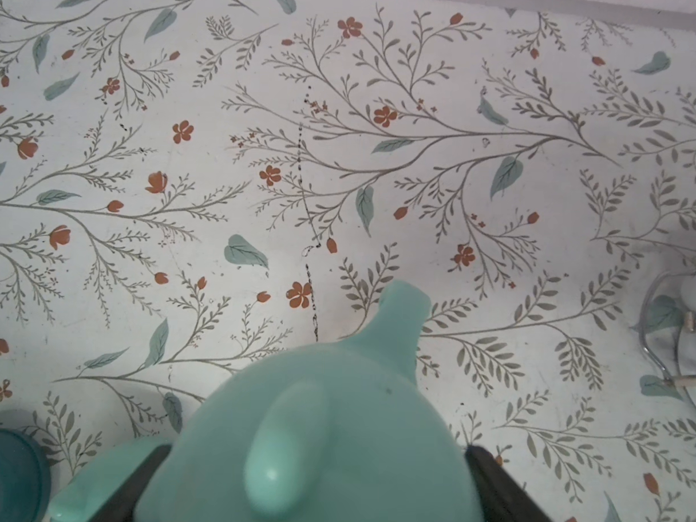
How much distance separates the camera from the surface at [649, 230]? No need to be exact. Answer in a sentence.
The depth of the surface at [649, 230] is 26 cm.
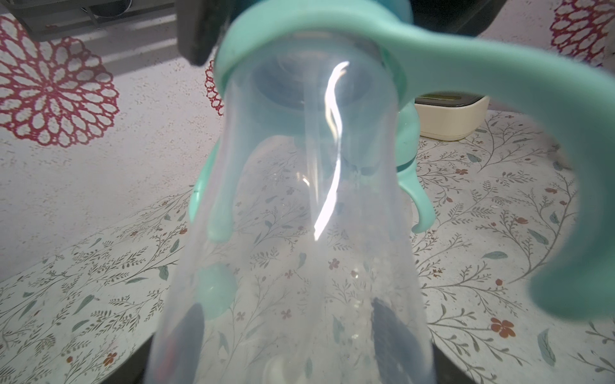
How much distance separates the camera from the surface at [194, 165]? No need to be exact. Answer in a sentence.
The depth of the surface at [194, 165] is 59 cm.
